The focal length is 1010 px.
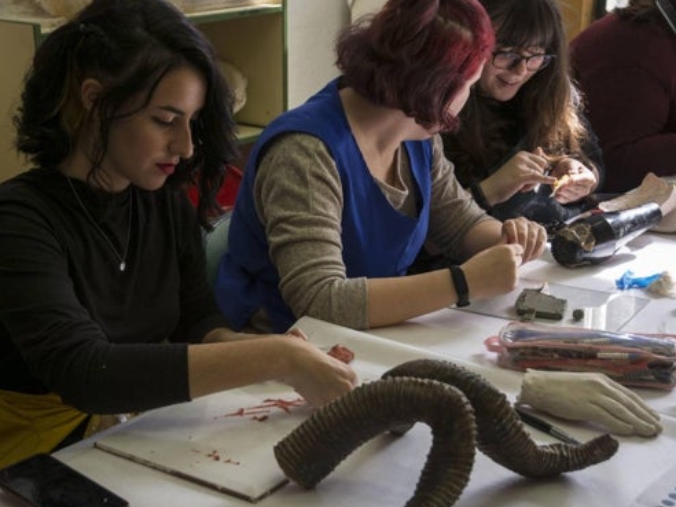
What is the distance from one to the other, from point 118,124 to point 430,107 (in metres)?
0.52

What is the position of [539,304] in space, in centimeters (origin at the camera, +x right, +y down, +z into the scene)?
(32, 8, 160)

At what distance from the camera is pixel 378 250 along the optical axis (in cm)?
172

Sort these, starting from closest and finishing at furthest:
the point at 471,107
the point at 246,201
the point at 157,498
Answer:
the point at 157,498 → the point at 246,201 → the point at 471,107

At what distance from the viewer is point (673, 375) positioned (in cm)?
135

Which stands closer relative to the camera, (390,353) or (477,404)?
(477,404)

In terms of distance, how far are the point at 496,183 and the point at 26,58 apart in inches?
44.3

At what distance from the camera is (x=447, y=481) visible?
1015 millimetres

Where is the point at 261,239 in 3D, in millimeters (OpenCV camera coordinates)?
(-127, -23, 1672)

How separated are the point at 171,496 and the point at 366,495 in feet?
0.68

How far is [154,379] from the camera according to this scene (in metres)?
1.21

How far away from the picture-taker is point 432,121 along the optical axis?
1652 millimetres

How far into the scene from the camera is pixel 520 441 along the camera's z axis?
1.08 metres

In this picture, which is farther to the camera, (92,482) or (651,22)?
(651,22)

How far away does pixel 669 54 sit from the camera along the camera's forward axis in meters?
2.60

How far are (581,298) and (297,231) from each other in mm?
492

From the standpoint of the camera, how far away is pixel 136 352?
123 cm

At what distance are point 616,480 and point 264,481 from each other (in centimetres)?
39

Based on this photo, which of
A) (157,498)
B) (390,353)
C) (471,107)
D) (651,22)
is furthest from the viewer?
(651,22)

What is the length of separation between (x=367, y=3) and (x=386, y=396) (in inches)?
108

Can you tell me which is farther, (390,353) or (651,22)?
(651,22)

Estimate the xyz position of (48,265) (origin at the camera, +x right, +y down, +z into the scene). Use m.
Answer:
(-0.37, 0.02, 1.30)

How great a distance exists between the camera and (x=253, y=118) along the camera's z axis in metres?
3.15
